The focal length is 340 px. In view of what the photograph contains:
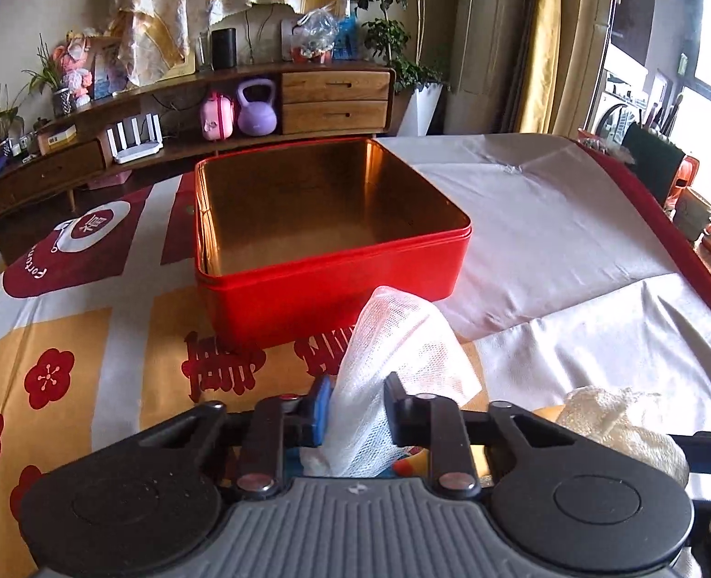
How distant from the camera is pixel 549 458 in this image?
0.06m

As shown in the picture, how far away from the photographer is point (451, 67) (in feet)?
4.91

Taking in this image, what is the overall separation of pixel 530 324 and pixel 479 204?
0.19 meters

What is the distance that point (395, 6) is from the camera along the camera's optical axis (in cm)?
124.5

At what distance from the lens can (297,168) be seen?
327 millimetres

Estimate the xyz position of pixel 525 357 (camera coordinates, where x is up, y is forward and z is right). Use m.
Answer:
(-0.046, 0.209, 0.114)

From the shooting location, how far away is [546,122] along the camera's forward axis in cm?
139.2

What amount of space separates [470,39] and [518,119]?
1.563ft

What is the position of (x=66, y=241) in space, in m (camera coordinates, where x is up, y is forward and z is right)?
(0.056, 0.285, -0.326)

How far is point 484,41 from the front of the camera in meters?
1.28

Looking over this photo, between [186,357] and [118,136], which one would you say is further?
[118,136]

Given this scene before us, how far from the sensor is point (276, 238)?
1.001 feet

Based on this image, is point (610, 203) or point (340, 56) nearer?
point (610, 203)

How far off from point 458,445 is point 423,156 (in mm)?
456

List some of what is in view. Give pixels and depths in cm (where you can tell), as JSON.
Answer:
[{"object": "wooden sideboard", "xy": [335, 102], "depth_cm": 137.0}, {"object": "yellow duck toy", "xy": [418, 461]}, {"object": "purple kettlebell", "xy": [256, 111], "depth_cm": 130.6}, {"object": "white mesh cloth", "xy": [397, 346]}, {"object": "empty red tin", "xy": [332, 291], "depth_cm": 20.1}, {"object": "patterned tablecloth", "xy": [74, 341], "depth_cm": 19.7}]

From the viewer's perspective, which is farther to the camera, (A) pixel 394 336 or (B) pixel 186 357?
(B) pixel 186 357

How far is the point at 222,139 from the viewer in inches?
53.23

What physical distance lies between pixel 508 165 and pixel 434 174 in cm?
15.5
